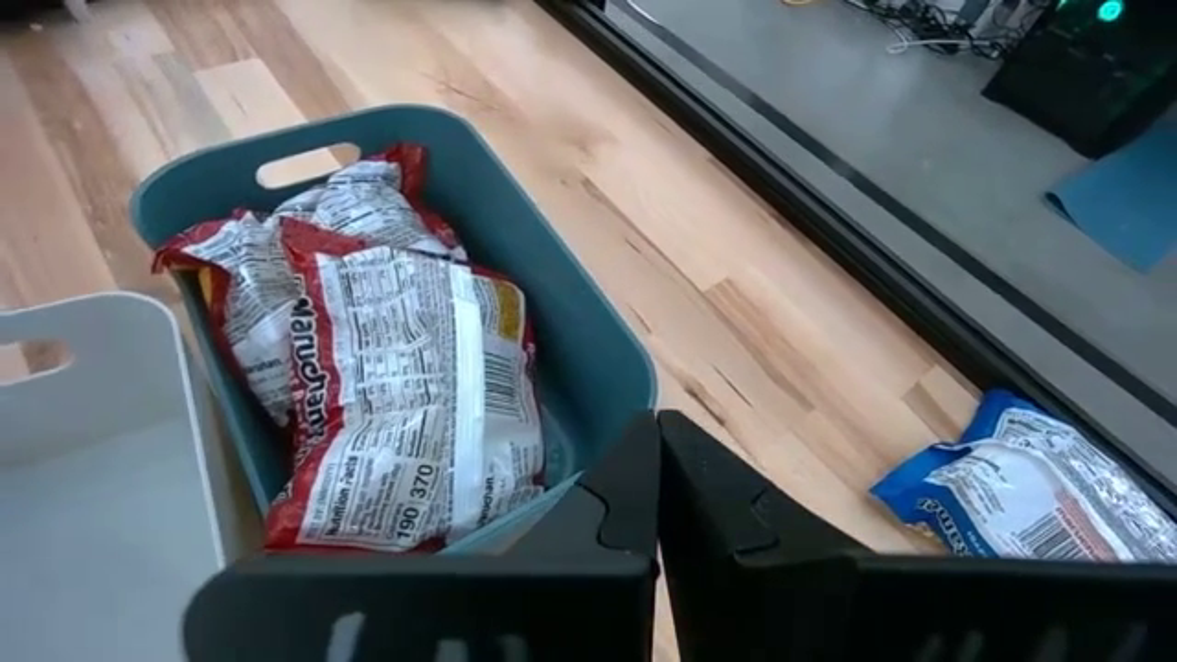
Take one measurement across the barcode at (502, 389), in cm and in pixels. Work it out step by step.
Real size ≈ 2.4 cm
Endpoints: (500, 356), (504, 415)
Size in the image = √((504 - 500)² + (415 - 356)²) = 59 px
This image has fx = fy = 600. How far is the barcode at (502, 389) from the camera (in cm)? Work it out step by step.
Distance from the camera = focal length × real size / size in the image = 600 × 2.4 / 59 = 24.4 cm
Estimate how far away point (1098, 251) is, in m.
1.961
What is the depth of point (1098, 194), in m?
2.130
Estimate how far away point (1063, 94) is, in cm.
228.7
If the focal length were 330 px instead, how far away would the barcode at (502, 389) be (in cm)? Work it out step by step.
Distance from the camera = focal length × real size / size in the image = 330 × 2.4 / 59 = 13.4 cm
